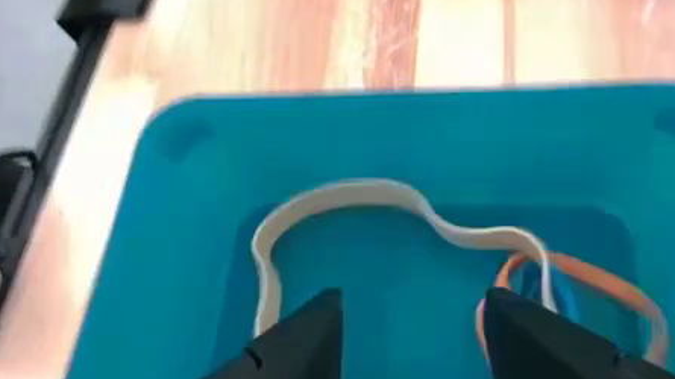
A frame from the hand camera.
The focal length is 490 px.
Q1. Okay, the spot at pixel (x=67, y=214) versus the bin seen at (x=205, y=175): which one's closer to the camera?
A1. the bin seen at (x=205, y=175)

